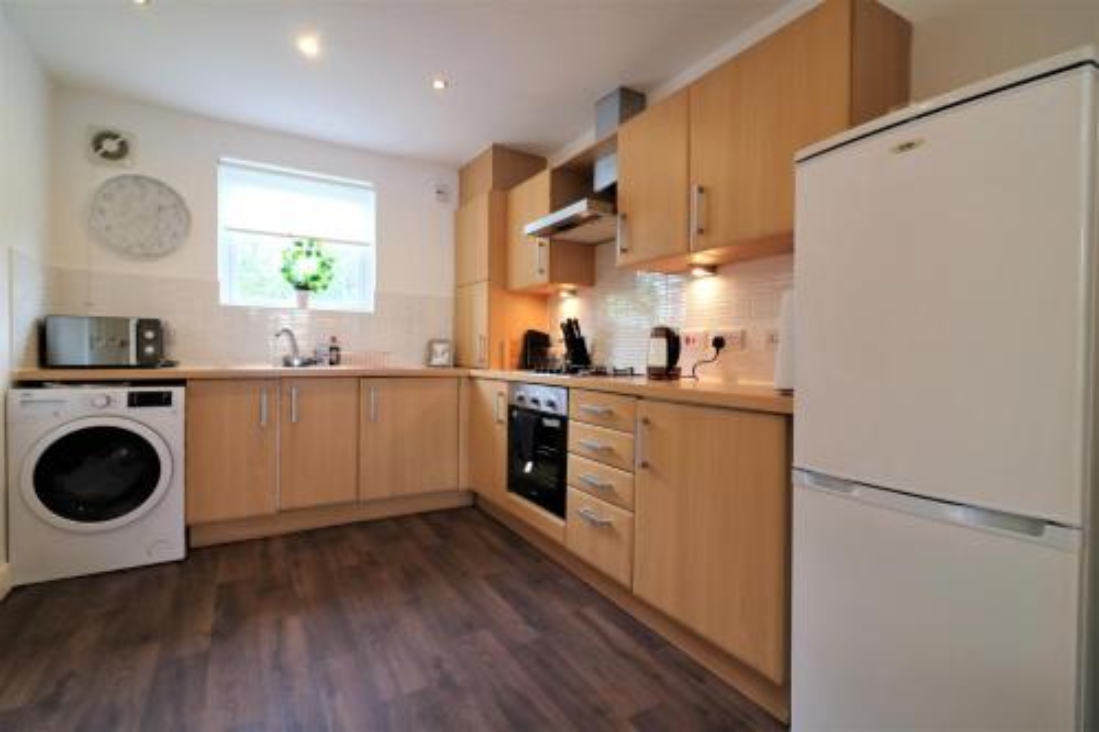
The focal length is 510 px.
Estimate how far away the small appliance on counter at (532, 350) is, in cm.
347.3
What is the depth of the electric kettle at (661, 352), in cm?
233.6
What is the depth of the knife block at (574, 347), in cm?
306.0
